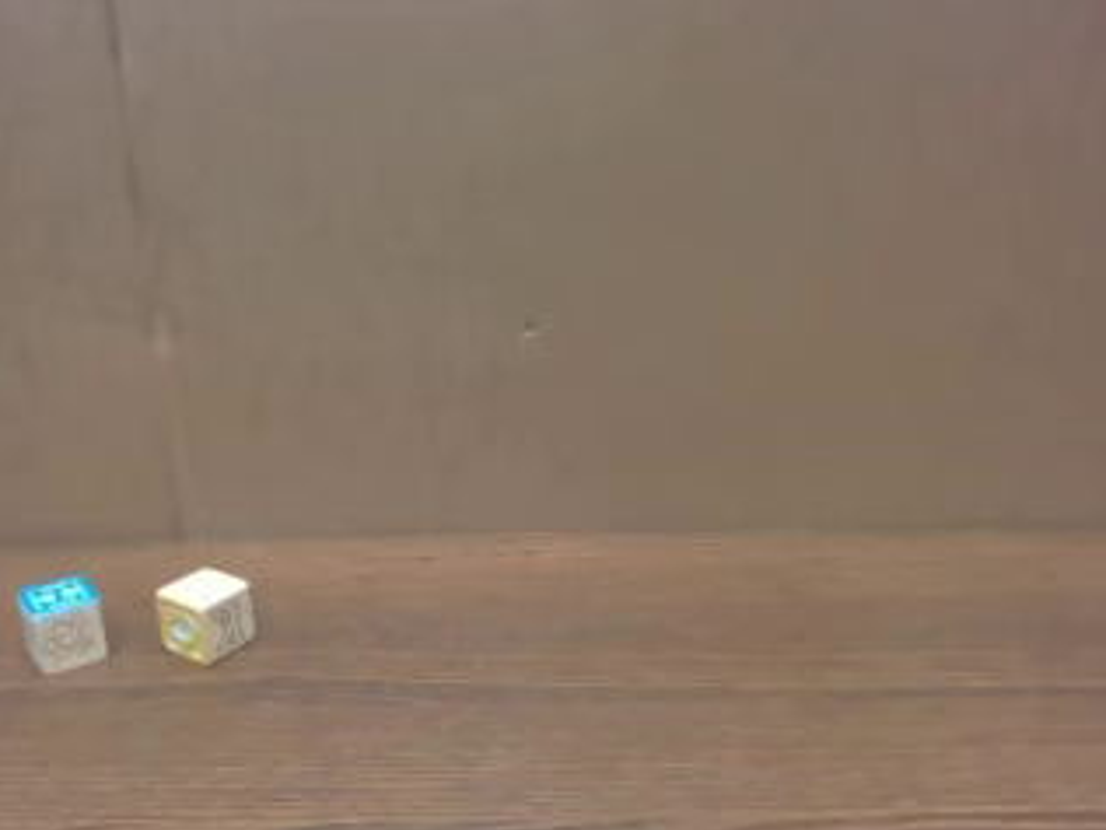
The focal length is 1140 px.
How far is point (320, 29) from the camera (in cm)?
53.3
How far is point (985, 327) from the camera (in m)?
0.593
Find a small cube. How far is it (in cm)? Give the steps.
Pixel: (204, 618)
Edge pixels: (159, 616), (253, 616)
Apparent span = 253 − 159 = 94 px
Real span ≈ 4.2 cm
Depth = focal length × real span / apparent span = 1140 × 4.2 / 94 = 50.9 cm
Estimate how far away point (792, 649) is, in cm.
51.4
